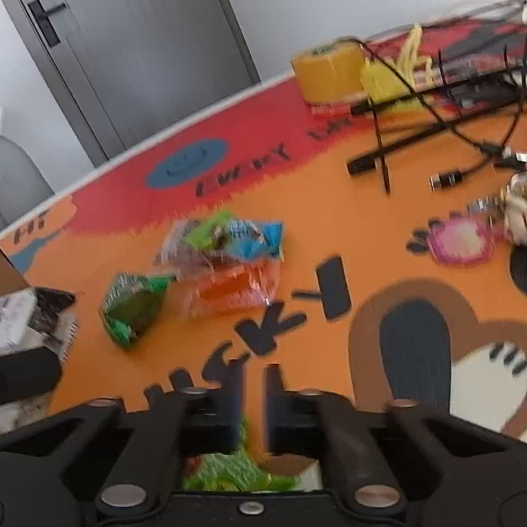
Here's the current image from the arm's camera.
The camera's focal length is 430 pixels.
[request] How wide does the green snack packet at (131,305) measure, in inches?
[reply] 1.4 inches.
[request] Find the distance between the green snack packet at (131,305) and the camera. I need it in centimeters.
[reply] 25.3 centimeters.
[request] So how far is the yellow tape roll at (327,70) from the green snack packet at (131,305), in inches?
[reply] 12.5 inches.
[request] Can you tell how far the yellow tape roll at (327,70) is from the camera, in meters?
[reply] 0.413 meters.
